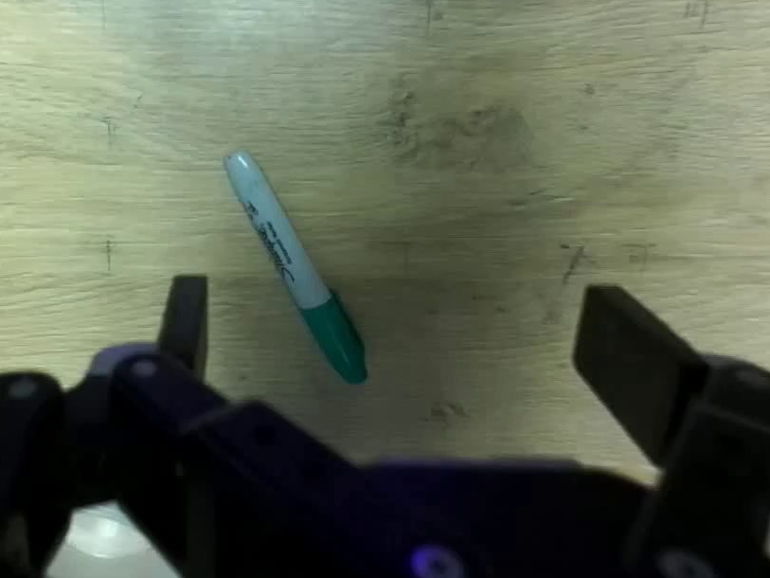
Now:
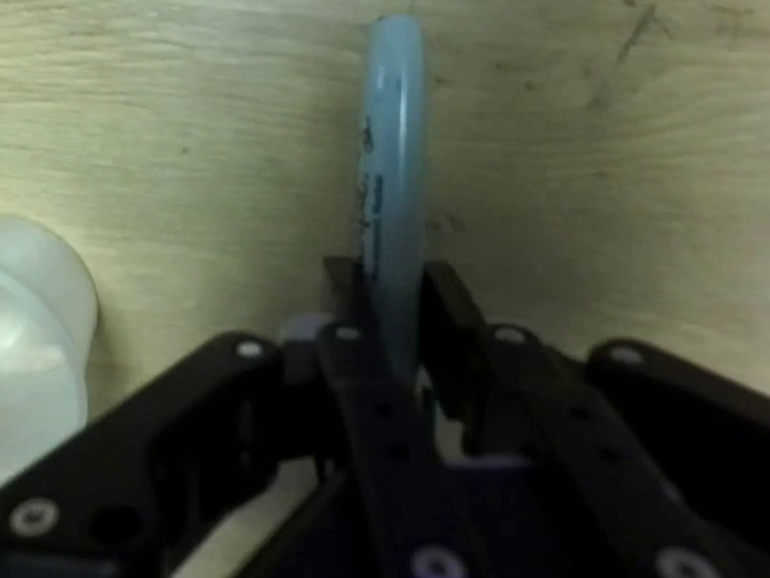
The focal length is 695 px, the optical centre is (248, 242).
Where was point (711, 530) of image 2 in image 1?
on the gripper
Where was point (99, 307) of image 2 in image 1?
hidden
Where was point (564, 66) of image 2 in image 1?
[522, 293]
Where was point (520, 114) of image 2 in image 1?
[495, 327]
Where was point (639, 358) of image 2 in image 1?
on the gripper
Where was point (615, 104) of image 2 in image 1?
[564, 315]
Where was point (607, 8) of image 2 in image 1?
[548, 251]
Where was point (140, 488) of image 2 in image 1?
on the gripper
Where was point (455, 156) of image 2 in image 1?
[450, 361]
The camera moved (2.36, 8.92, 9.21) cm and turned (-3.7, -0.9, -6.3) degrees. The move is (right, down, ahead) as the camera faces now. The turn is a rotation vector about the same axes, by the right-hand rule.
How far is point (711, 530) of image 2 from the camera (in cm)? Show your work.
In image 1: it moves with the camera, so can't triangulate
Estimated depth ≈ 7.4 cm
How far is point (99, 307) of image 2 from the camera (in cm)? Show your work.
In image 1: hidden, so can't triangulate
Estimated depth ≈ 33.0 cm
